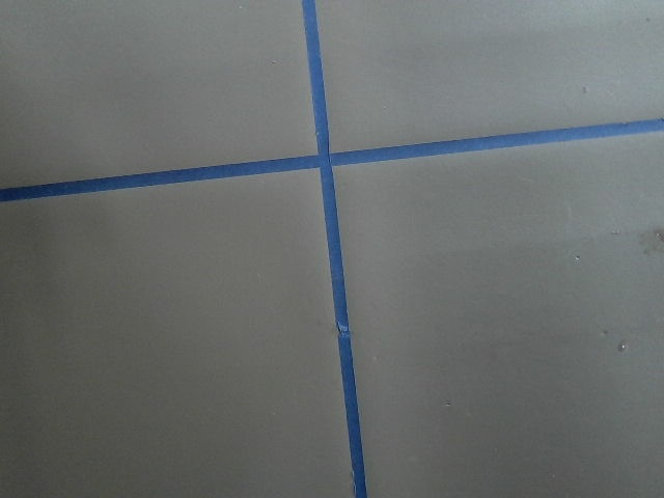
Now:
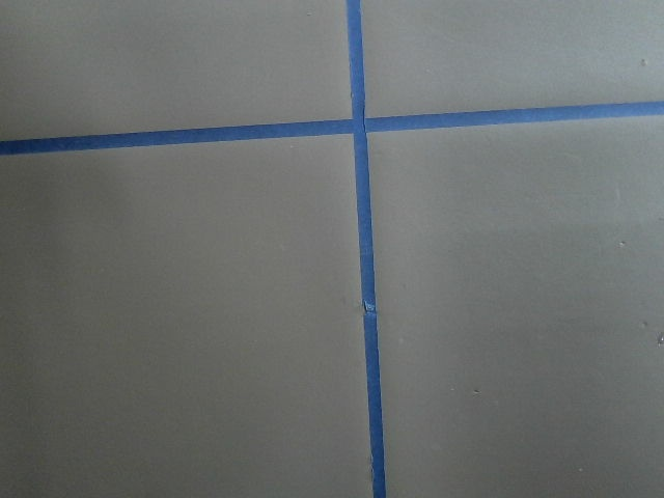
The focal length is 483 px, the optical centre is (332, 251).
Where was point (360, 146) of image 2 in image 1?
[326, 179]
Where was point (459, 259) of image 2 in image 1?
[424, 280]
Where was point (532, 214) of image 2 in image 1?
[490, 234]
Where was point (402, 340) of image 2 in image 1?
[375, 358]
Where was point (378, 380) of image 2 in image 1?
[354, 397]
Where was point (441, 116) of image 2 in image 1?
[400, 148]
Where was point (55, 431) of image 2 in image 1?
[52, 458]
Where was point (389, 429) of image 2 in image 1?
[368, 444]
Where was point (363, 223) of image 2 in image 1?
[333, 250]
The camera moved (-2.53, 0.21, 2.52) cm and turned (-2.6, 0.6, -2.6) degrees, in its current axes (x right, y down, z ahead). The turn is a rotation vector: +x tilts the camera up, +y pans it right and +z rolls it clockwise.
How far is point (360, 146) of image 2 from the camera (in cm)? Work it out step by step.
Match in image 1: (326, 179)
Lens distortion: small
With the camera's turn undone = (326, 179) rotated by (2.6, -0.6, 2.6) degrees = (325, 156)
Parallax in x = 325 − 360 = -35 px
Pixels from centre = 325 − 332 = -7 px
Depth = (focal length × move right − pixels from centre × move ahead) ÷ parallax = (483 × (-2.53) − (-7) × 2.52) ÷ (-35) = (-1221.99 − (-17.64)) ÷ (-35) = -1204.35 ÷ (-35) = 34.4 cm
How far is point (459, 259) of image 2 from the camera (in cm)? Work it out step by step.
Match in image 1: (424, 280)
Lens distortion: small
With the camera's turn undone = (424, 280) rotated by (2.6, -0.6, 2.6) degrees = (418, 262)
Parallax in x = 418 − 459 = -41 px
Pixels from centre = 418 − 332 = 86 px
Depth = (focal length × move right − pixels from centre × move ahead) ÷ parallax = (483 × (-2.53) − 86 × 2.52) ÷ (-41) = (-1221.99 − 216.72) ÷ (-41) = -1438.71 ÷ (-41) = 35.1 cm
